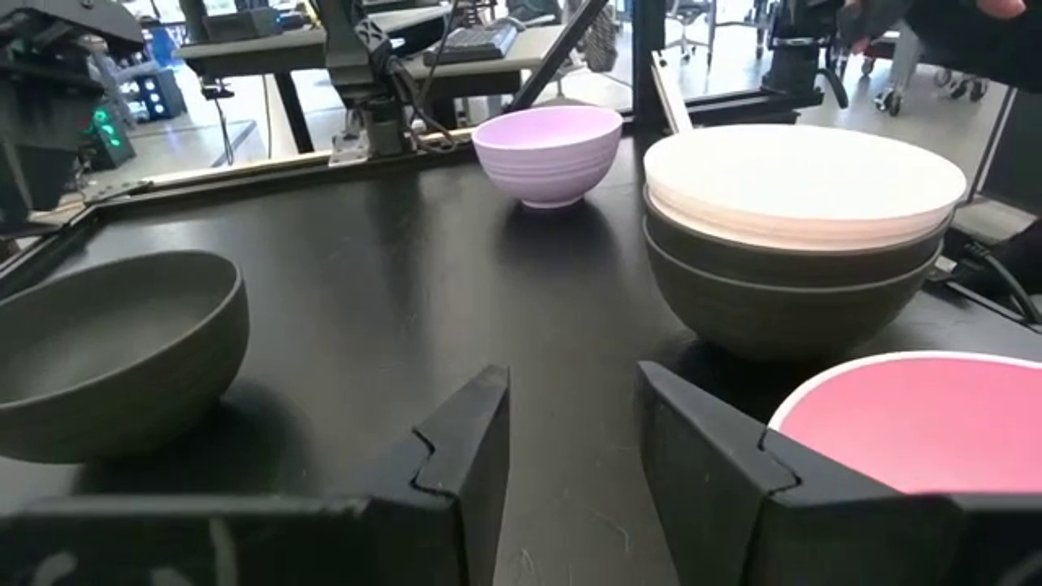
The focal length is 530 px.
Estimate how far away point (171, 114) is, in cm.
535.7
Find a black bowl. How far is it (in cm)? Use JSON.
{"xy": [769, 323], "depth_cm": 25.4}
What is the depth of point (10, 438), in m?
0.230
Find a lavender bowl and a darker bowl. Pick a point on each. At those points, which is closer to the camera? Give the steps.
Lavender bowl: at (547, 147), depth ≈ 46.6 cm
Darker bowl: at (124, 336), depth ≈ 33.7 cm
Depths: 33.7 < 46.6
Closer: darker bowl
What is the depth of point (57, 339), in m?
0.318
